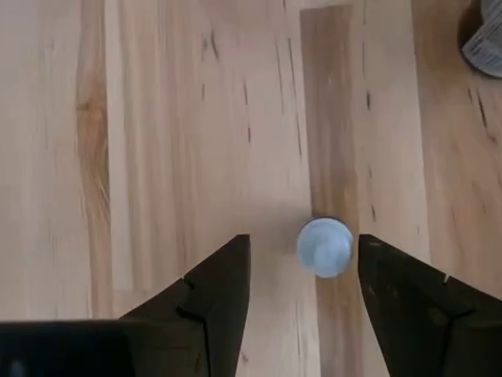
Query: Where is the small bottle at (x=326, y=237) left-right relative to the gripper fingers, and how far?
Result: right by 0.6 centimetres
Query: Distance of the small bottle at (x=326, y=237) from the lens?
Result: 11.2 centimetres
